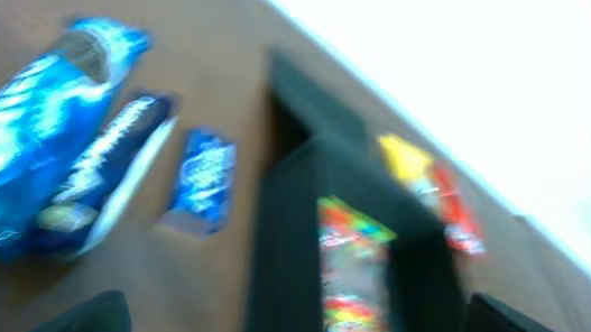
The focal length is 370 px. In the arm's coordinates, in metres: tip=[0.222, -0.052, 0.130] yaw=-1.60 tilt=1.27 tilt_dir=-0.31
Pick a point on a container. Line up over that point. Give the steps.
Container: at (296, 263)
Where the gripper would land: below the picture
Error right in the picture ≈ 0.082 m
Error up in the picture ≈ 0.078 m
Picture right, in the arm's axes = (cos(yaw), sin(yaw)) = (cos(-1.60), sin(-1.60)) = (-0.029, -1.000)
Picture up, in the arm's axes = (-sin(yaw), cos(yaw)) = (1.000, -0.029)
Move = error right × picture right + error up × picture up = 0.082 × (-0.029, -1.000) + 0.078 × (1.000, -0.029) = (0.076, -0.084) m
Target = tip + move = (0.222, -0.052) + (0.076, -0.084) = (0.298, -0.136) m
Length of the move = √(0.076² + (-0.084)²) = 0.113 m
Already lined up (within 0.02 m)? 0.113 ≥ 0.02, so no
